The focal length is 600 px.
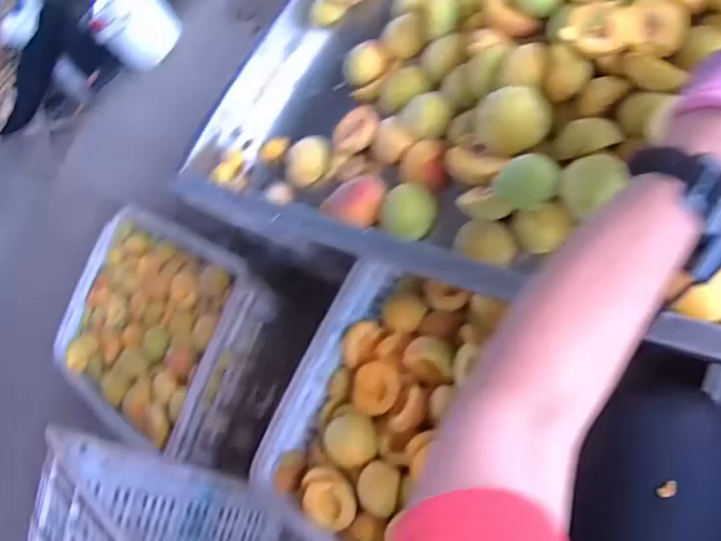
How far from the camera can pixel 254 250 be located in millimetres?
1263

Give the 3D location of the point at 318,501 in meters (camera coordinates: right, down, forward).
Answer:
(-0.071, 0.287, 0.737)

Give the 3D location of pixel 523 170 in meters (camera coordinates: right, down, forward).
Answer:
(0.141, -0.088, 0.509)

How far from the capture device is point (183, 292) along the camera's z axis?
104.8 centimetres

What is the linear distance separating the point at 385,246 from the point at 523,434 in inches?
12.84

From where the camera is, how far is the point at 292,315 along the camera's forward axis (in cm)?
105.4

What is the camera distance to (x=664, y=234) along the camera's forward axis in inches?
11.71

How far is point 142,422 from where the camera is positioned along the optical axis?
97.4 centimetres

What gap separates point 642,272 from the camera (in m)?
0.299

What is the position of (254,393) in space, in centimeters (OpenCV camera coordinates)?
(-19.1, 20.3, 100.8)

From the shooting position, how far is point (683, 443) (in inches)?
14.87

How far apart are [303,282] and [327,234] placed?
445 mm

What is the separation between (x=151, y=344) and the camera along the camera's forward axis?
1.029m

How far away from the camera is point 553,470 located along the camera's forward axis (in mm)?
280
